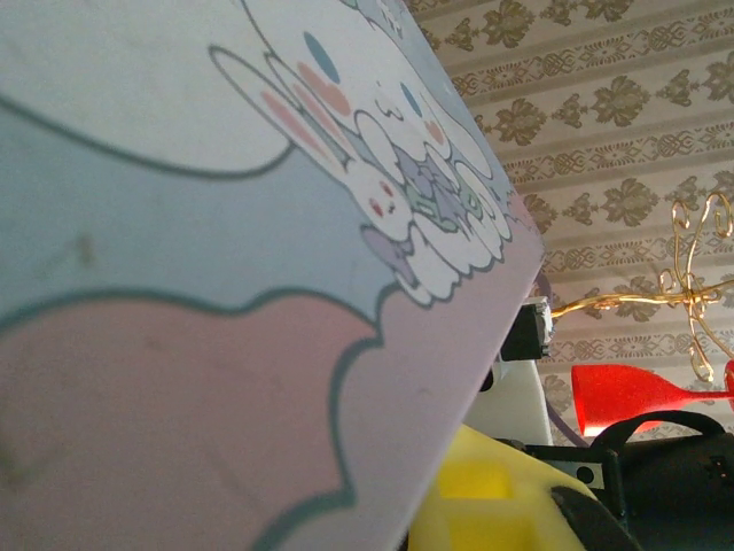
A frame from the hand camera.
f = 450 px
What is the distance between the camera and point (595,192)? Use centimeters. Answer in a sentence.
Point (595,192) is at a depth of 64 centimeters.
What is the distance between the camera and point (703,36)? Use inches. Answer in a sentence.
Point (703,36) appears at a camera distance of 23 inches.
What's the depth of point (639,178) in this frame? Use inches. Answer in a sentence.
In this image, the depth of point (639,178) is roughly 25 inches.
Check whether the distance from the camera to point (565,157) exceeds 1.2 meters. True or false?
False
